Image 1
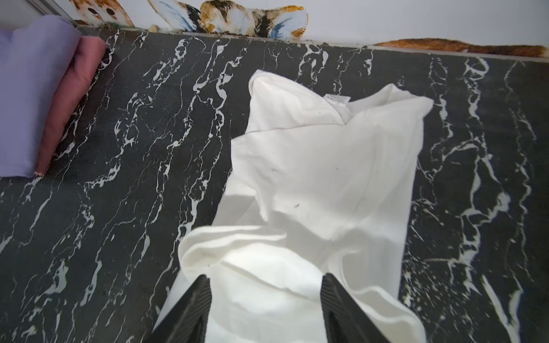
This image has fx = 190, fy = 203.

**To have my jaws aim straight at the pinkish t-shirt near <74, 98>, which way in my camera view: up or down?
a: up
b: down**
a

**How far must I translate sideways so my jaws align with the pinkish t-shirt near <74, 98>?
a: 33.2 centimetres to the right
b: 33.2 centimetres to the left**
b

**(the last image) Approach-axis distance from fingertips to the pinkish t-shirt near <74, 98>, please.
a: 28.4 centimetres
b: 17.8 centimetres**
a

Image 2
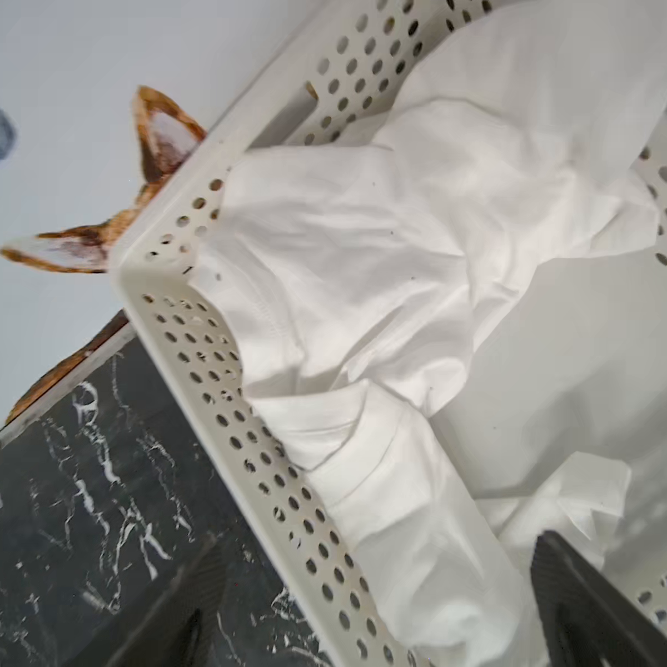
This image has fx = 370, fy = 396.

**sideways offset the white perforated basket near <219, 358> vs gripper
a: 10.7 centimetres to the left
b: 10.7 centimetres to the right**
a

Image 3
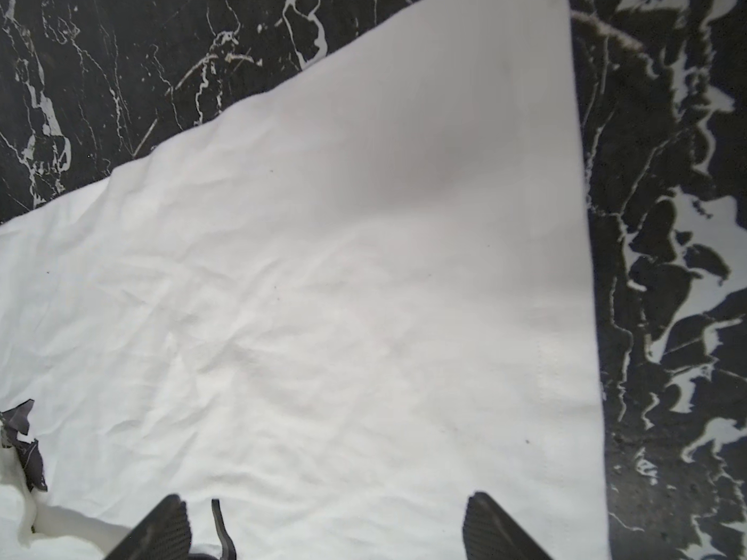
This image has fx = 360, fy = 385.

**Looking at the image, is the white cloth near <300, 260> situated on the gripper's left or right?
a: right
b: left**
b

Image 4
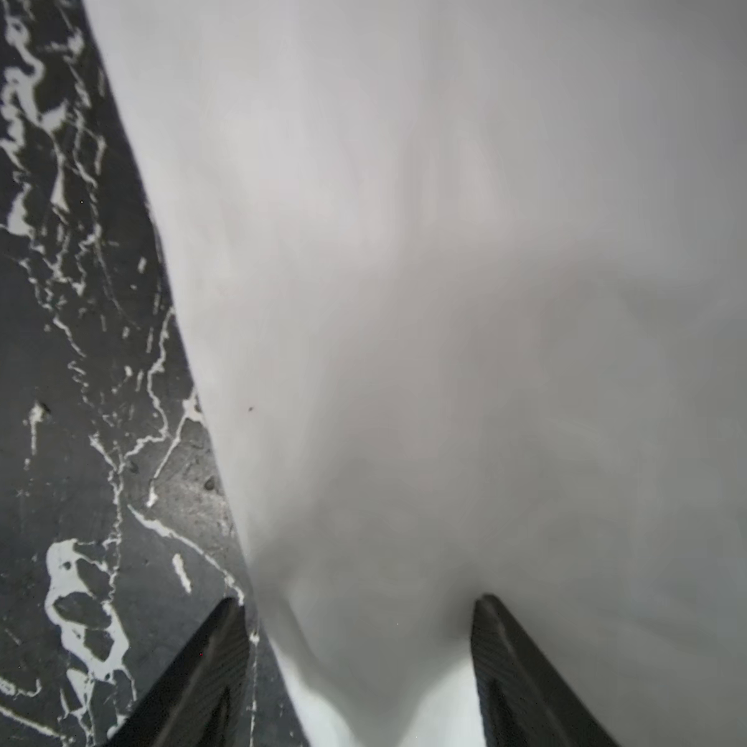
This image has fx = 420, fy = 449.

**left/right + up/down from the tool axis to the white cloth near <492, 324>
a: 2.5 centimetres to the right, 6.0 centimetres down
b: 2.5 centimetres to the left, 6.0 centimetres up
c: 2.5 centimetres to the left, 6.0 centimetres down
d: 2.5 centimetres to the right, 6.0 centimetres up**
d

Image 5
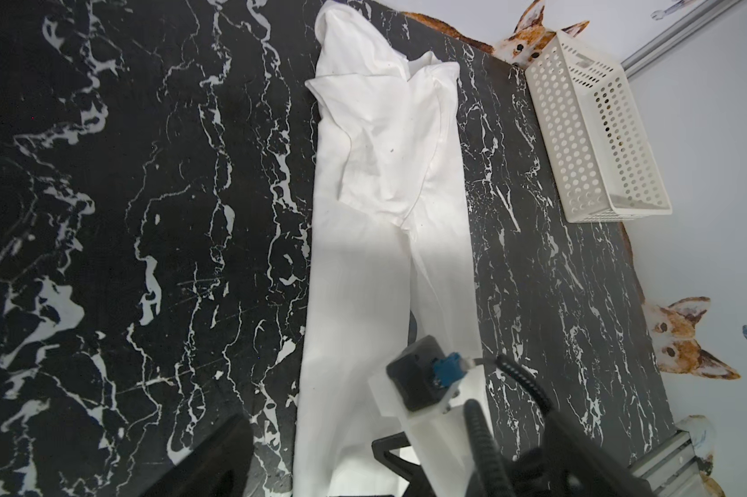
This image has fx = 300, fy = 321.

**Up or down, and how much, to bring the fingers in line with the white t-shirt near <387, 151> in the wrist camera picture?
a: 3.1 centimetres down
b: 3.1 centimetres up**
b

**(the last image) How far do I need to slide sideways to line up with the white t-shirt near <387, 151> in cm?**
1.4 centimetres to the left

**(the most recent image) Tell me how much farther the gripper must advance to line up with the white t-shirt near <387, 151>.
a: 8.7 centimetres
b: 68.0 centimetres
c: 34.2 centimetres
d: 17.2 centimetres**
c

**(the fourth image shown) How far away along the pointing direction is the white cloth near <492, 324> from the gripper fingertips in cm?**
1.5 centimetres

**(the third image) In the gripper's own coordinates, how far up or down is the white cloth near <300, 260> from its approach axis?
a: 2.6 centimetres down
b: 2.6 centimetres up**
b

